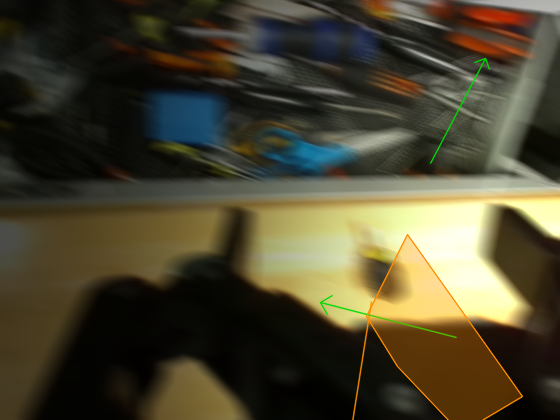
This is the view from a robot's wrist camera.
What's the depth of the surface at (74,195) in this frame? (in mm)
427 mm or so.
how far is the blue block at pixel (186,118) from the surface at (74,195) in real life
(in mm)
131 mm or so.
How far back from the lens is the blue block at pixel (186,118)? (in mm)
Depth: 448 mm.
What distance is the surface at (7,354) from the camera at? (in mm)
I'd say 450 mm.
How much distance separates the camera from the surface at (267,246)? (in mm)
Somewhere near 457 mm.
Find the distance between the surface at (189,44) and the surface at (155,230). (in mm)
It comes to 189 mm.
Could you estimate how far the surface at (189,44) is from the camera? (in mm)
434 mm or so.
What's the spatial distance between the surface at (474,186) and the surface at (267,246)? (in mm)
It's about 270 mm.
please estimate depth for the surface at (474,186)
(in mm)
514 mm from the camera.
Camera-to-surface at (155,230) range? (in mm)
Maybe 418 mm.
